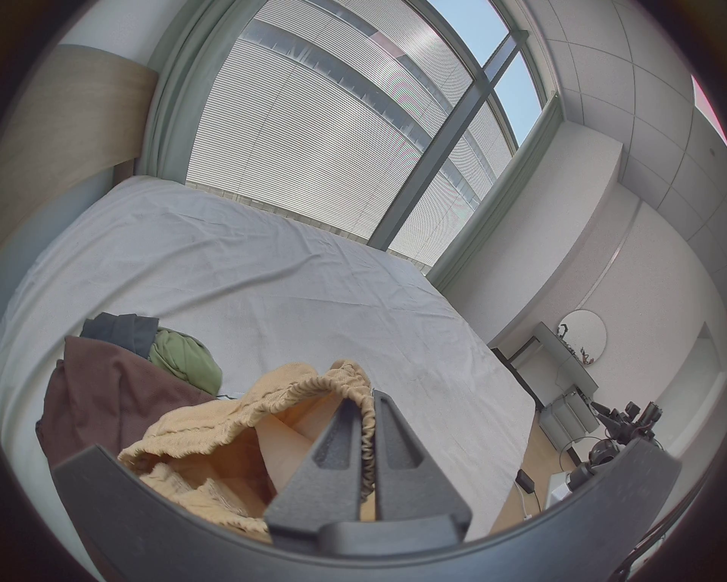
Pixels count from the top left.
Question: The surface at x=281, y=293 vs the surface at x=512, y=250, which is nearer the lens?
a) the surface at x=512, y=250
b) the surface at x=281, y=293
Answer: b) the surface at x=281, y=293

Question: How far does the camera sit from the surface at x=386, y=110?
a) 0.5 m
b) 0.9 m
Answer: b) 0.9 m

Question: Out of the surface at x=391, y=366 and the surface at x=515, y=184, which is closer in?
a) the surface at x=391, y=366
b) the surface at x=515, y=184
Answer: a) the surface at x=391, y=366

